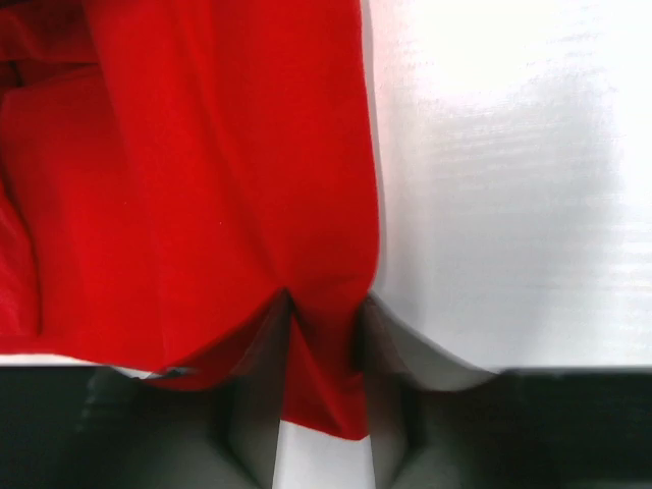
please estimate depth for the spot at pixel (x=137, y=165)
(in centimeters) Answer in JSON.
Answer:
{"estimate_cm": 15.4}
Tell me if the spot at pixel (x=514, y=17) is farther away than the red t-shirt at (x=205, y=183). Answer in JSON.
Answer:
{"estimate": false}
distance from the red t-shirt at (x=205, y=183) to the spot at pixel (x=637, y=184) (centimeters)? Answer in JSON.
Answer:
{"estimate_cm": 13.8}
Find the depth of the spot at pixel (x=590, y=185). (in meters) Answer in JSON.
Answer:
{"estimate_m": 0.109}
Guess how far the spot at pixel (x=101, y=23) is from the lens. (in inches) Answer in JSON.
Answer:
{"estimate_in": 5.4}
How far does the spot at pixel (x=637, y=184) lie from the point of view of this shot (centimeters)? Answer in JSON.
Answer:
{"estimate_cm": 10.6}
